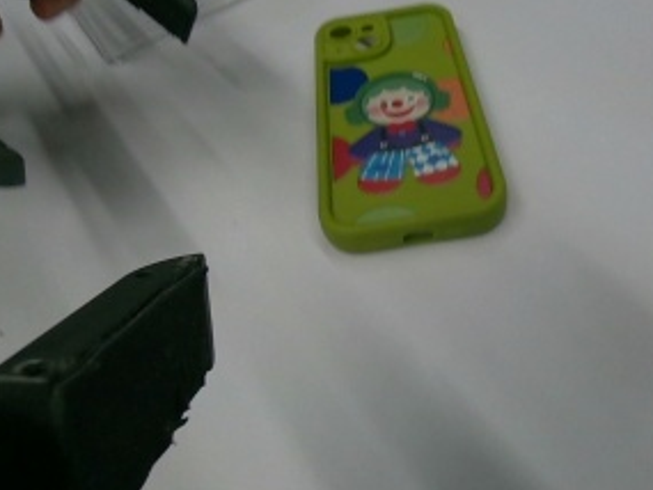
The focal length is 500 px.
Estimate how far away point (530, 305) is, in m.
0.178
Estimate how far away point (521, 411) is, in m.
0.157
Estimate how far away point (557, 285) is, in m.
0.182
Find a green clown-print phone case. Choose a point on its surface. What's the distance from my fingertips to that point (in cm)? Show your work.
Where the fingertips would meet: at (442, 262), depth ≈ 11.2 cm
Green clown-print phone case: at (411, 179), depth ≈ 20.4 cm
Forward = object depth - fingertip depth = 20.4 - 11.2 = 9.2 cm
Right of the fingertips ≈ -0.5 cm
Down from the fingertips ≈ -2.8 cm
Distance = √(forward² + right² + down²) = √(9.2² + (-0.5)² + (-2.8)²) = 9.6 cm
